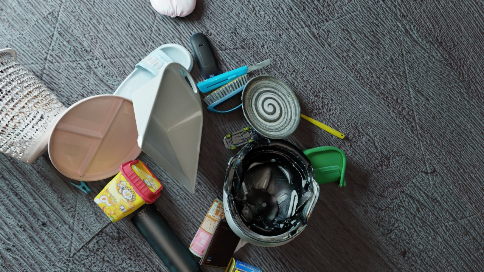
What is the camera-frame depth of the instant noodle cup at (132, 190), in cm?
84.8
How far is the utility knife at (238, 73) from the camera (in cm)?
93.4
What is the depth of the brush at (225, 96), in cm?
91.5
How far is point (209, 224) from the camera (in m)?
0.863
